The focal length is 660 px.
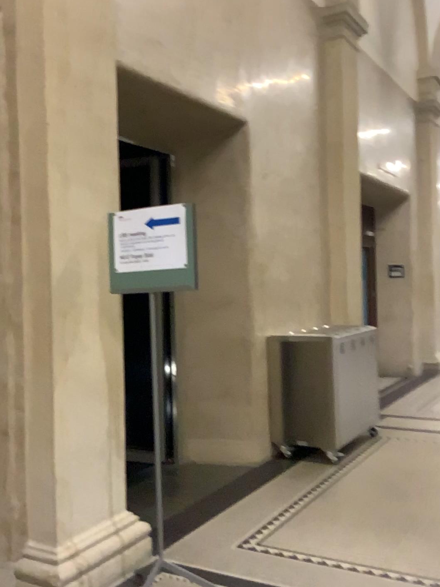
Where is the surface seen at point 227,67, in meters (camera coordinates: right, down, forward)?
(0.05, -1.68, 4.93)

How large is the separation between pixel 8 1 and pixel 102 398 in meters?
1.94

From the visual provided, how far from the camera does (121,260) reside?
3.14m

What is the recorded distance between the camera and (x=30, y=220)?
3.04 metres

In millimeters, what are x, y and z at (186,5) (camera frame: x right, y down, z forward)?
(-225, -1951, 4463)

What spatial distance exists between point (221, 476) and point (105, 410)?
6.32ft

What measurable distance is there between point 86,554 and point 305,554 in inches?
45.6

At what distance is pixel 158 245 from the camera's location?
3.07 m

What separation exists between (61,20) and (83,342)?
154cm

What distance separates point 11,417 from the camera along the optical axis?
9.98ft

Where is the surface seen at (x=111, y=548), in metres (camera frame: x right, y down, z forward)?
(-0.53, 1.24, 3.21)

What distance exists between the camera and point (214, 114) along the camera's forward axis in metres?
4.81

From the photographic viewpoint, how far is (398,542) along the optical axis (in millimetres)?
3682

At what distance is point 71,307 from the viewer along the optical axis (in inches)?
124

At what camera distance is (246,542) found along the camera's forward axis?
370cm

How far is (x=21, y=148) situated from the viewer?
3.05 meters
